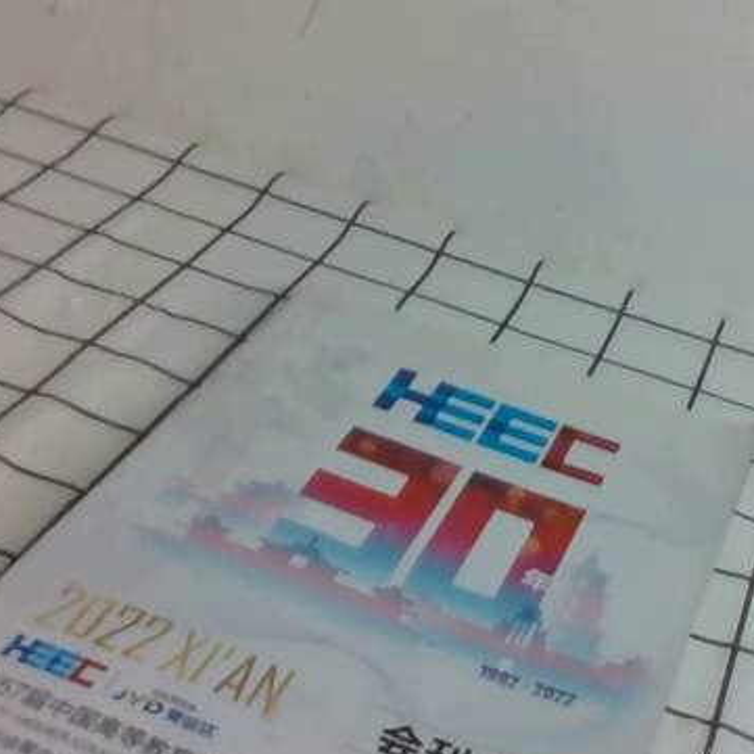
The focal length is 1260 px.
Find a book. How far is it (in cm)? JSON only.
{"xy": [354, 627], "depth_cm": 42.5}
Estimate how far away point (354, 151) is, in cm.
65.4
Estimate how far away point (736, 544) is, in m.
0.513
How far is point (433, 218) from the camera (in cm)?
66.0
